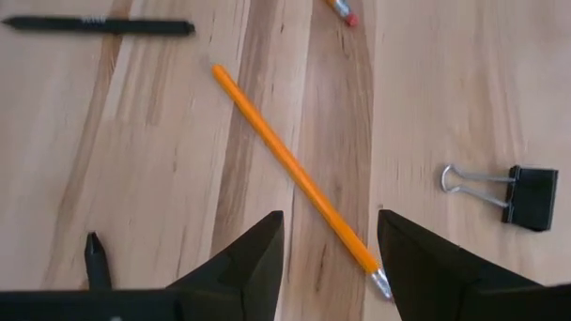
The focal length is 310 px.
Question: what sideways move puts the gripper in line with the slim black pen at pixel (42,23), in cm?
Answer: left: 19.5 cm

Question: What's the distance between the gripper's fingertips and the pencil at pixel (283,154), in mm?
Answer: approximately 78 mm

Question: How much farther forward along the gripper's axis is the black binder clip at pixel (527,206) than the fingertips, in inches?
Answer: approximately 1.8 in

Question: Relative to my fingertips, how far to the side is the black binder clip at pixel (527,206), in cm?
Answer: right: 10.6 cm

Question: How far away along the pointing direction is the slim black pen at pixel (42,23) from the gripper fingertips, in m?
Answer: approximately 0.137 m

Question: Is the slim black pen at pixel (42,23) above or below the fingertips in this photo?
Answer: above

